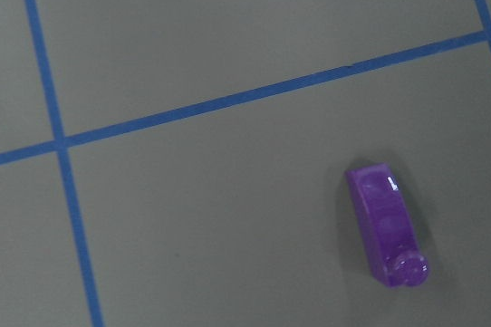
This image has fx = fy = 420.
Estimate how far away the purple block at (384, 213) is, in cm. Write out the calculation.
True size ≈ 9.8 cm
Opposite edges: (371, 166), (404, 285)
Size in the image = √((404 − 371)² + (285 − 166)²) = 123 px
Depth = focal length × true size ÷ size in the image = 420 × 9.8 ÷ 123 = 33.5 cm
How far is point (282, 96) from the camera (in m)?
0.381
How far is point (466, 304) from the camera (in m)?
0.364
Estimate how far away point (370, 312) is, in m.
0.364
